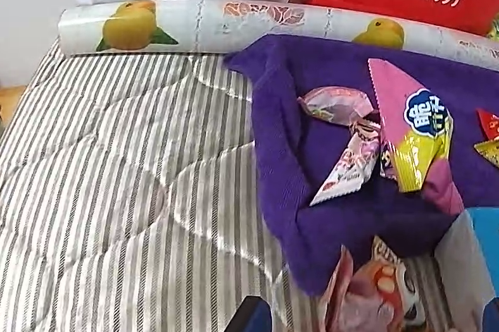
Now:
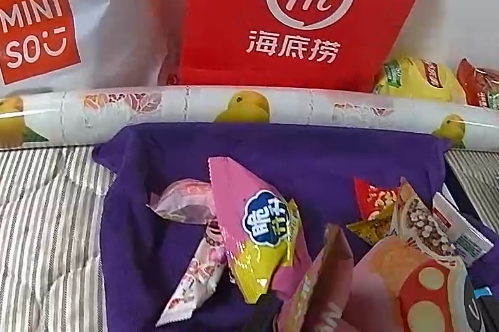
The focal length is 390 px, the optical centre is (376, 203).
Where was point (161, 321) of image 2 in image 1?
[317, 199]
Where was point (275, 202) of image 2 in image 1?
[435, 99]
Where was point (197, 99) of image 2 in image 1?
[338, 19]
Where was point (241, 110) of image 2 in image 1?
[379, 34]
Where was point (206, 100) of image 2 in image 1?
[346, 21]
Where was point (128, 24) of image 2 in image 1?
out of view
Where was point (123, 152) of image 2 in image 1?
[265, 56]
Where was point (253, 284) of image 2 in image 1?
[409, 175]
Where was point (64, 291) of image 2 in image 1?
[195, 177]
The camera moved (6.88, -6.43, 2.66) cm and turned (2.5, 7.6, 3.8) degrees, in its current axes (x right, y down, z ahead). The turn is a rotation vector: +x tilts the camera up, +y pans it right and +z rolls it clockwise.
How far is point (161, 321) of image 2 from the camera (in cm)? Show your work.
In image 1: (317, 199)
Lens distortion: too large to triangulate
Estimated depth ~ 21.4 cm
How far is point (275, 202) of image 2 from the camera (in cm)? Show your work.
In image 1: (435, 99)
Lens distortion: small
Corrected for the turn = (435, 99) rotated by (-2.5, -7.6, -3.8) degrees = (376, 116)
Disparity in x = 376 - 275 = 101 px
Pixels from centre = 376 - 376 = 0 px
Depth = (focal length * move right - pixels from centre * move ahead) / disparity = (390 * 6.88 - 0 * 2.66) / 101 = (2683.2 - 0) / 101 = 2683.2 / 101 = 26.6 cm
